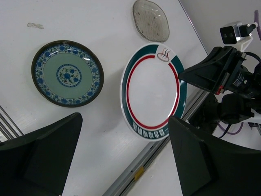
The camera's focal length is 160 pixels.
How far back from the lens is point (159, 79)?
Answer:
0.313 metres.
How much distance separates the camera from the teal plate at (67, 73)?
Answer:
0.355 metres.
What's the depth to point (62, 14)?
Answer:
0.376 metres.
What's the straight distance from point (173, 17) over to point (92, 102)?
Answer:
0.462 metres.
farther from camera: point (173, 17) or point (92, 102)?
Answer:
Point (173, 17).
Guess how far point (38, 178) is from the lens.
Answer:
0.083 metres.
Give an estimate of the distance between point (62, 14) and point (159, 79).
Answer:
0.280 metres.
